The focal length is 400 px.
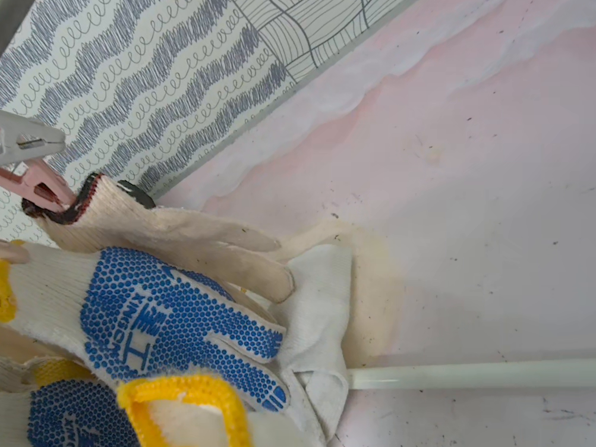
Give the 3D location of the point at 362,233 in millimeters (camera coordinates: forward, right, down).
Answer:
(353, 51, 9)

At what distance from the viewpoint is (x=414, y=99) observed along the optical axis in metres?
0.392

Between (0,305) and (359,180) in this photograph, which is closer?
(0,305)

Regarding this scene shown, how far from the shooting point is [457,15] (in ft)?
1.344

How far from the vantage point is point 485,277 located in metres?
0.283

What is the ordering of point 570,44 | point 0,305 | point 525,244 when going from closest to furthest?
1. point 0,305
2. point 525,244
3. point 570,44

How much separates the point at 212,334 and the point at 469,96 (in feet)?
0.886

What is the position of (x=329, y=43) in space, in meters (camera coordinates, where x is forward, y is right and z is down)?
(0.509, 0.032, -0.196)

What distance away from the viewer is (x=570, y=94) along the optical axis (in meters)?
0.313

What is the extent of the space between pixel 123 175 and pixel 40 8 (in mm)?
235

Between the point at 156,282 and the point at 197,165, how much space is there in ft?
1.262

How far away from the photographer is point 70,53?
45.6cm

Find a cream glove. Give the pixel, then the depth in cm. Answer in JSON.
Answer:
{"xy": [160, 224], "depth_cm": 23.8}

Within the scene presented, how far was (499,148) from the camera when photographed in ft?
1.059

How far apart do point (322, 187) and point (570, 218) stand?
194 mm

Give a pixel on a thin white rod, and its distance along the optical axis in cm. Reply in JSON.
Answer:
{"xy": [561, 369], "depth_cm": 23.8}

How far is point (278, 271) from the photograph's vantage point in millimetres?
317

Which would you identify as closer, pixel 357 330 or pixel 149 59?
pixel 357 330

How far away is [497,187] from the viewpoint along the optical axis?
12.15 inches
